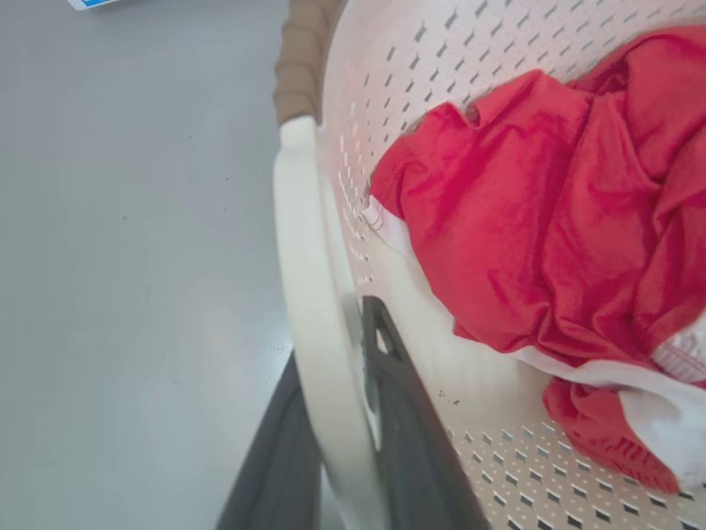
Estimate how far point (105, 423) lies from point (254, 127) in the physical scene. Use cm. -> About 20.3 cm.
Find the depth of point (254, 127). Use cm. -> Around 21.2 cm.
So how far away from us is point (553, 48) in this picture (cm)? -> The depth is 16.1 cm.
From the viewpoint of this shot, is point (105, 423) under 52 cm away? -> Yes.
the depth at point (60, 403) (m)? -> About 0.219 m from the camera.
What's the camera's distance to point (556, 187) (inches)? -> Estimated at 7.5 in.
